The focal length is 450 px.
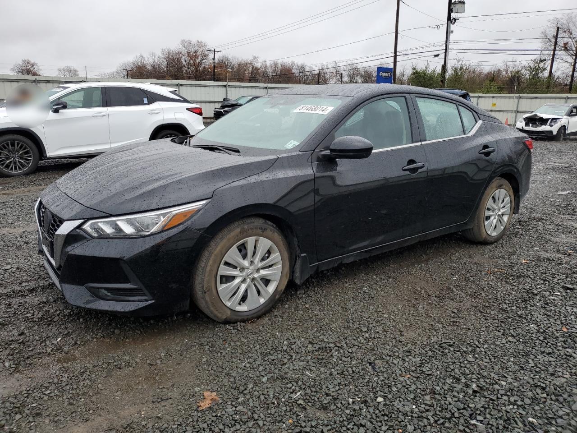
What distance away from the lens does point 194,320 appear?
124 inches

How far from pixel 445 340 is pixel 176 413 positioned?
5.70 ft

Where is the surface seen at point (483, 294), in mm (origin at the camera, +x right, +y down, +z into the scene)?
(1577, 631, 3646)

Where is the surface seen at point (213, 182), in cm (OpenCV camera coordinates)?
(-48, -21, 287)

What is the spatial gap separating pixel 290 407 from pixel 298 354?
0.48m

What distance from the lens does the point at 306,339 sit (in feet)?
9.62

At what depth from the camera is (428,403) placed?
234 centimetres

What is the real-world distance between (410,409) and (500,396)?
507mm

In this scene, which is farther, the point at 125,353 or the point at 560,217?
the point at 560,217

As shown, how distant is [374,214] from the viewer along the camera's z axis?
359 centimetres

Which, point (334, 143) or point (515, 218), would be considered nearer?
point (334, 143)

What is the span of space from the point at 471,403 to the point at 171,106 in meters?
8.60

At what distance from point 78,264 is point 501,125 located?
4327 mm

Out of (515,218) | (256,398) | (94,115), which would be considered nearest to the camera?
(256,398)

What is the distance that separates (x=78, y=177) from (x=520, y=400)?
10.4ft

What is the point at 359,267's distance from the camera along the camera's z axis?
4.16 metres

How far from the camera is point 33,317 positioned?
308 centimetres

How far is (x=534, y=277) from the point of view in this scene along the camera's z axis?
3992 mm

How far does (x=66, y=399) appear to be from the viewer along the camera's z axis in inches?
91.4

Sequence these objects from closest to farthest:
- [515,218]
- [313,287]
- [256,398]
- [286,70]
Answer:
[256,398]
[313,287]
[515,218]
[286,70]

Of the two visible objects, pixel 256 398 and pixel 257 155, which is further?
pixel 257 155

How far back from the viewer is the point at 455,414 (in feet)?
7.41

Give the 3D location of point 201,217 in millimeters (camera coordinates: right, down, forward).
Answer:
(-527, 7, 2746)
